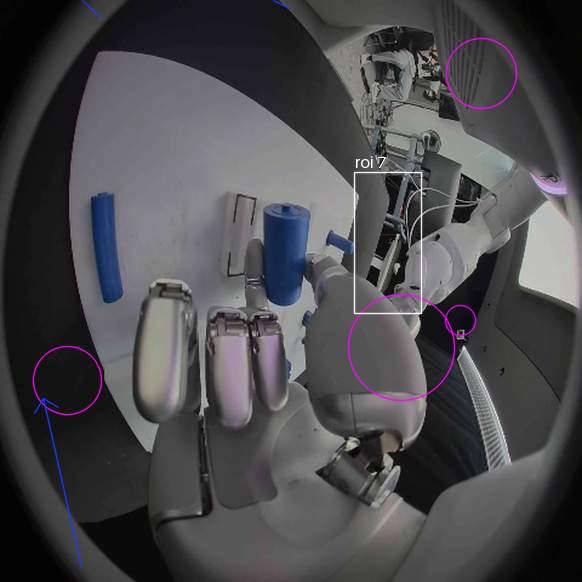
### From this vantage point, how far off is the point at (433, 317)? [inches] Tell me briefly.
The point at (433, 317) sits 88.8 inches from the camera.

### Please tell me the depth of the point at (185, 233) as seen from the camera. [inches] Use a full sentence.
The picture puts the point at (185, 233) at a depth of 4.0 inches.

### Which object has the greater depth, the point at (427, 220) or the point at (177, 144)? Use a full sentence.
Comparing the point at (427, 220) with the point at (177, 144), the object at greater depth is the point at (427, 220).

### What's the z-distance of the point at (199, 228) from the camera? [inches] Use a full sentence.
The z-distance from the camera to the point at (199, 228) is 4.3 inches.

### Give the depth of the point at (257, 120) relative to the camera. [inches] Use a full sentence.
The estimated depth of the point at (257, 120) from the camera is 4.3 inches.

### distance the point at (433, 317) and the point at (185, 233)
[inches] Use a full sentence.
The segment joining the point at (433, 317) and the point at (185, 233) has a length of 138.3 inches.

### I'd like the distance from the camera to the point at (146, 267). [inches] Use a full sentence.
Looking through the camera, the point at (146, 267) is about 3.5 inches away.

